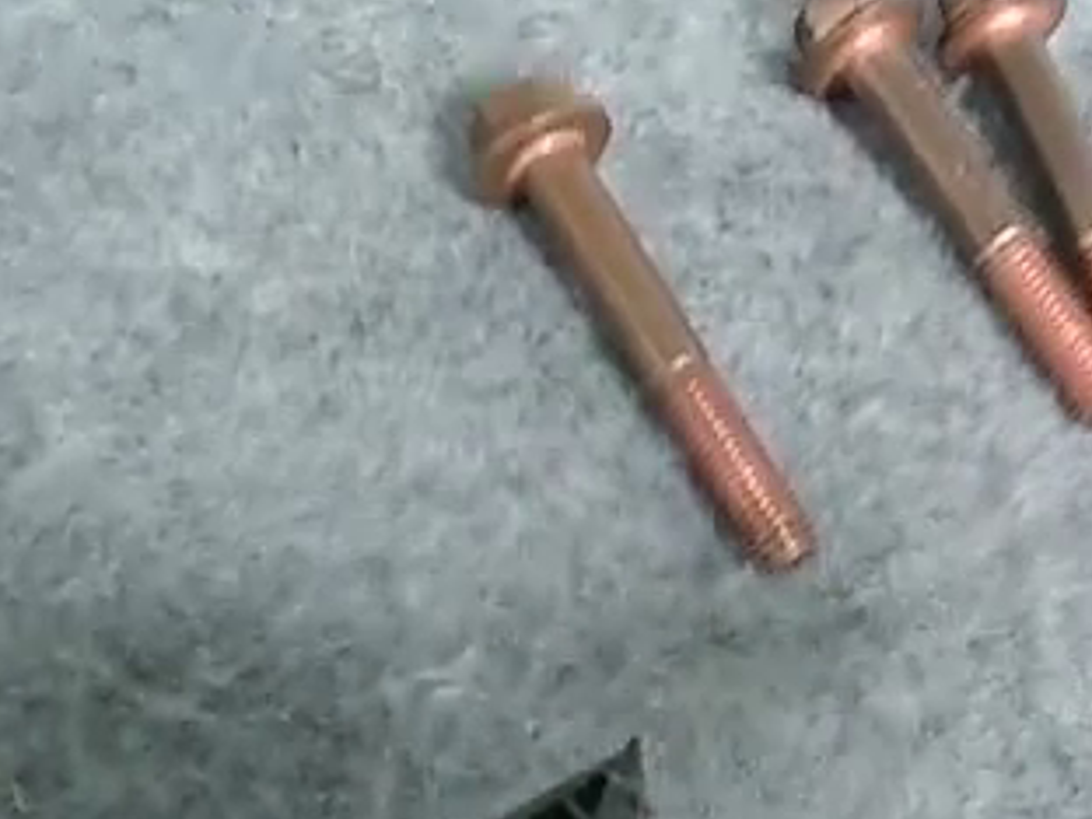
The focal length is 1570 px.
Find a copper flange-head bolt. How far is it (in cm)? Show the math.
Pixel: (537, 134)
Opposite edges: (508, 84), (735, 538)
Apparent span = sqrt((735 - 508)^2 + (538 - 84)^2) = 508 px
True span ≈ 7.2 cm
Distance = focal length * true span / apparent span = 1570 * 7.2 / 508 = 22.3 cm
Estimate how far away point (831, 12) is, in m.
0.235
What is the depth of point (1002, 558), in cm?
22.0
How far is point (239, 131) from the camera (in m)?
0.232
